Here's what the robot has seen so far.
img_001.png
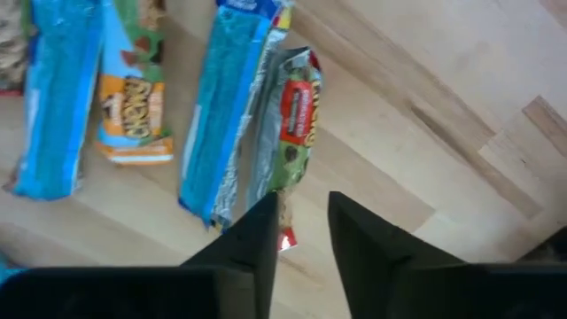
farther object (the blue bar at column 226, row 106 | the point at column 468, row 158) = point at column 468, row 158
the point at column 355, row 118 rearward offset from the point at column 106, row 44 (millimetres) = 38
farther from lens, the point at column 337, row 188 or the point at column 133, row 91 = point at column 337, row 188
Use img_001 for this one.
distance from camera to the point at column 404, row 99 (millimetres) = 160
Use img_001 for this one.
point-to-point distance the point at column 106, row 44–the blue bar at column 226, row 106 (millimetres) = 58
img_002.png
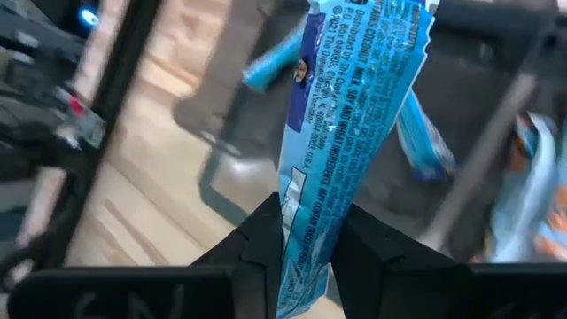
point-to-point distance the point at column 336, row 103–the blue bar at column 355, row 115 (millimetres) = 6
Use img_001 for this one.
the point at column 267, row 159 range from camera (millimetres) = 152
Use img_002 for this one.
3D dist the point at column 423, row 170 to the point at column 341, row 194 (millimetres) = 210
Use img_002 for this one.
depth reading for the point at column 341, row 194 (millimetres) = 78
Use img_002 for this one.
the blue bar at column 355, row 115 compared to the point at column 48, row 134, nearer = blue bar at column 355, row 115
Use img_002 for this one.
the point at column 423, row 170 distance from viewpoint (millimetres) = 257
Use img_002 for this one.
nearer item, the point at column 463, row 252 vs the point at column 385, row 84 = point at column 385, row 84
